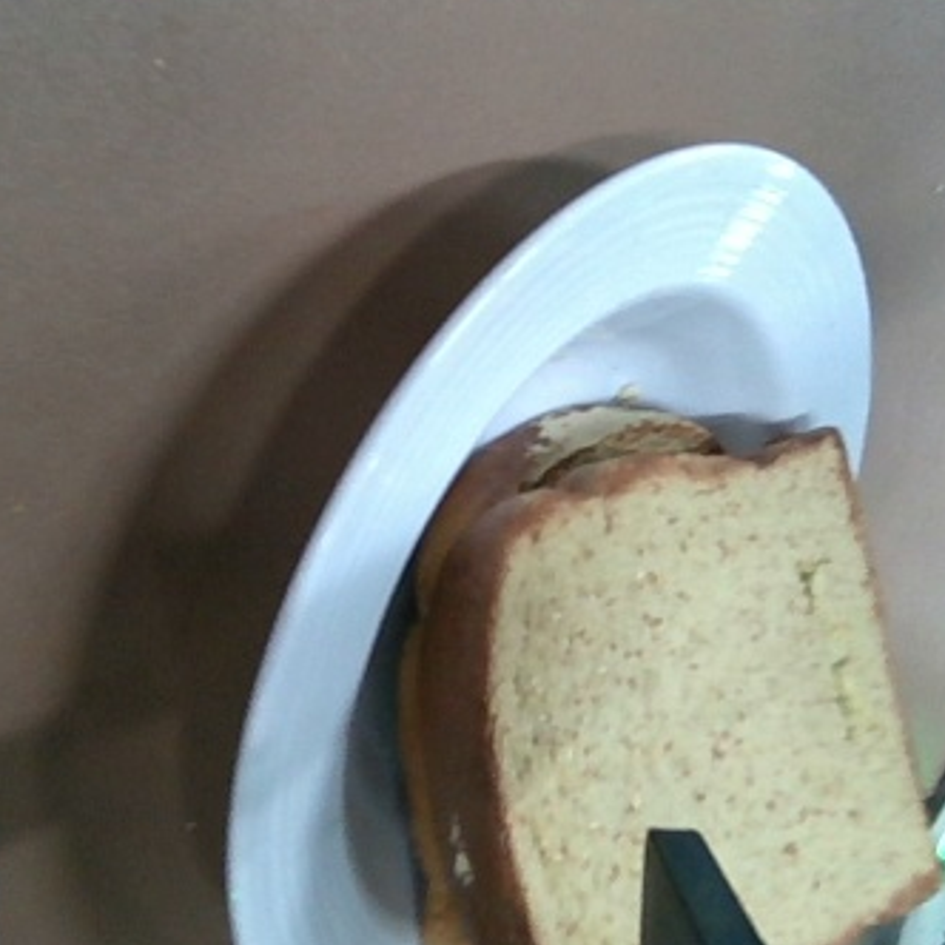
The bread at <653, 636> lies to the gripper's right.
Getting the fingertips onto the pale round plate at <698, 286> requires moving 3.0 in to the right, 3.7 in up and 2.9 in forward.
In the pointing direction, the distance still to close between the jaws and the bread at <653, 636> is 2.2 in.
